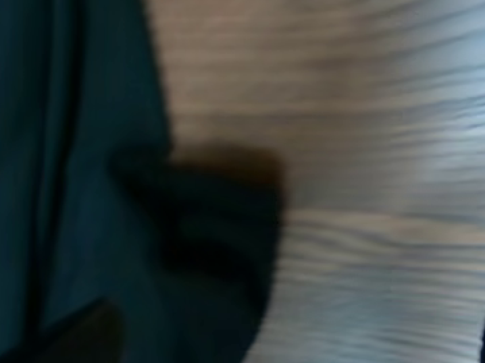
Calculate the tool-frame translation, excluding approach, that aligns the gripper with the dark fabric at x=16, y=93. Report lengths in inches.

Left by 4.7in and up by 0.8in.

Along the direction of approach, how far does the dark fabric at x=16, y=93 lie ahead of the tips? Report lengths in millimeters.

106mm.

